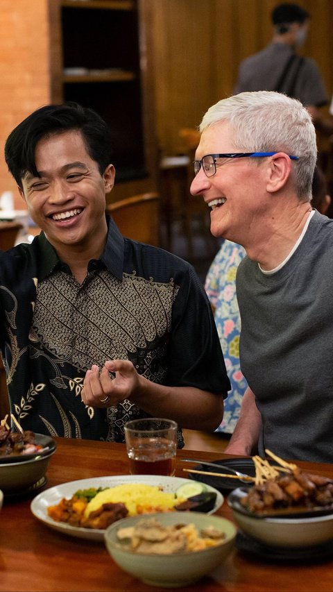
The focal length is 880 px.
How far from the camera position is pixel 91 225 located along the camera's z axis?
7.02 feet

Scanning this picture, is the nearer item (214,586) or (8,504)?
(214,586)

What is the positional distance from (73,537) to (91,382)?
401 millimetres

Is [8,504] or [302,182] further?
[302,182]

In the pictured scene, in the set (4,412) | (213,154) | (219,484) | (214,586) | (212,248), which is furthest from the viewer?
(212,248)

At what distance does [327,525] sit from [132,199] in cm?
288

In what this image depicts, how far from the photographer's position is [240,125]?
1983mm

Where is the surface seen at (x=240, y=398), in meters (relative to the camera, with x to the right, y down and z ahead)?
(0.25, 0.34, 2.96)

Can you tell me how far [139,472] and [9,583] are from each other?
402 millimetres

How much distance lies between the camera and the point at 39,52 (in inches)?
203

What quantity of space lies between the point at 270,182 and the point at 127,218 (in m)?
2.01

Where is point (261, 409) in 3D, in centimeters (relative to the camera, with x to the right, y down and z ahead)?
(22, 27, 207)

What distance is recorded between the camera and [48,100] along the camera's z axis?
16.9 ft

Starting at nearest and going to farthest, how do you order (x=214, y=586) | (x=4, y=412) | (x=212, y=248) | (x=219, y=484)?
(x=214, y=586)
(x=219, y=484)
(x=4, y=412)
(x=212, y=248)

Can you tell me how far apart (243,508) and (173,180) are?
8540 millimetres

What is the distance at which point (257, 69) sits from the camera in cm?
753

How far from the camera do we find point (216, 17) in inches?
485

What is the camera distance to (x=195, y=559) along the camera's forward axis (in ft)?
3.67

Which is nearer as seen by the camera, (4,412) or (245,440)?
(245,440)

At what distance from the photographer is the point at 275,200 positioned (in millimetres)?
1989

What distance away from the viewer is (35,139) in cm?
211

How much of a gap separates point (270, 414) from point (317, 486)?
0.75 m

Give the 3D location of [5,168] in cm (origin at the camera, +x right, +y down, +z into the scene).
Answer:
(-93, -74, 508)
